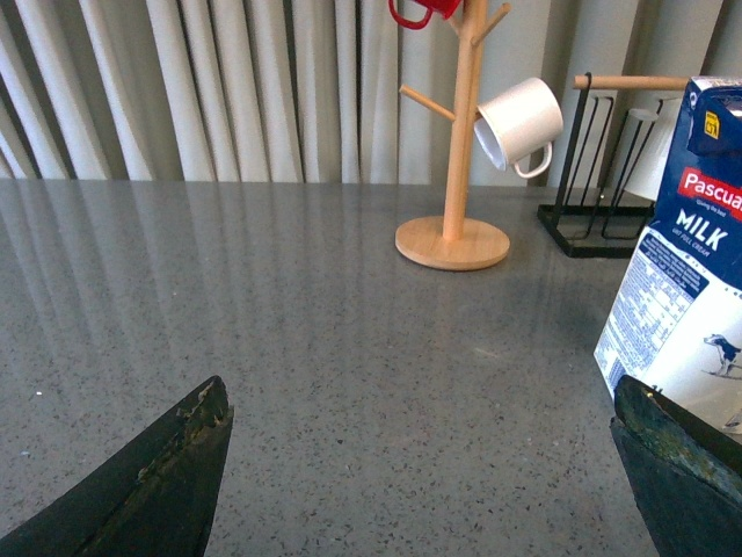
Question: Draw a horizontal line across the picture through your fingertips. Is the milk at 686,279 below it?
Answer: no

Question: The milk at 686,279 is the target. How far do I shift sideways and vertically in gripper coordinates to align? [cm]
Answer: right: 16.8, down: 5.6

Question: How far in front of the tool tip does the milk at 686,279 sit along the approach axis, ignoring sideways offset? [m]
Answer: 0.147

